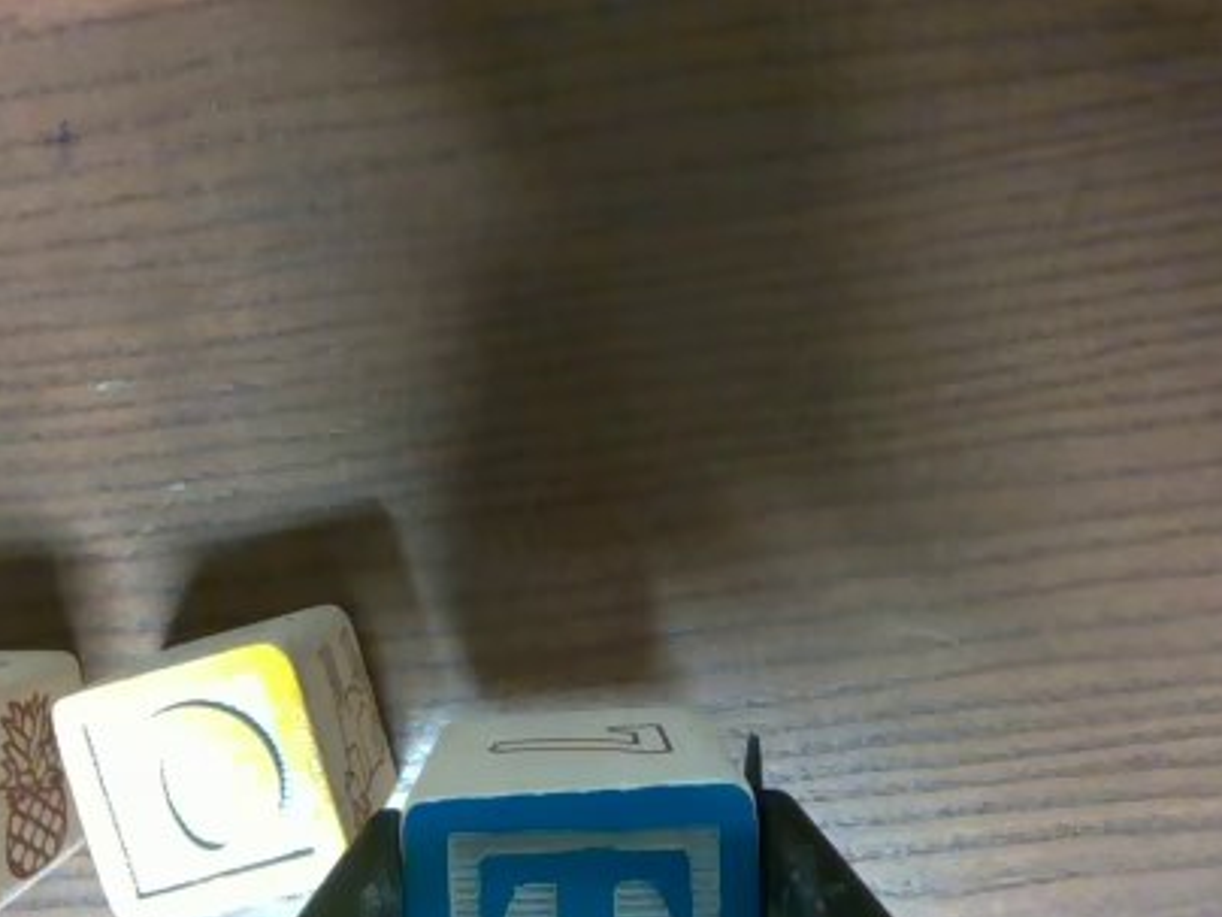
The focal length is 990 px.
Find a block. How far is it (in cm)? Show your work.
Location: (582, 815)
Edge pixels: (406, 898), (760, 898)
Size in pixels = 760 - 406 = 354 px
Real size: about 2.8 cm
Depth = focal length * real size / size in pixels = 990 * 2.8 / 354 = 7.8 cm
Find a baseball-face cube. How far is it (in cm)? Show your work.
Location: (225, 752)
Edge pixels: (82, 813), (379, 730)
Size in pixels = sqrt((379 - 82)^2 + (813 - 730)^2) = 308 px
Real size: about 3.7 cm
Depth = focal length * real size / size in pixels = 990 * 3.7 / 308 = 11.9 cm
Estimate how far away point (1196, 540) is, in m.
0.138
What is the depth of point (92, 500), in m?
0.143
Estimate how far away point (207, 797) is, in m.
0.114
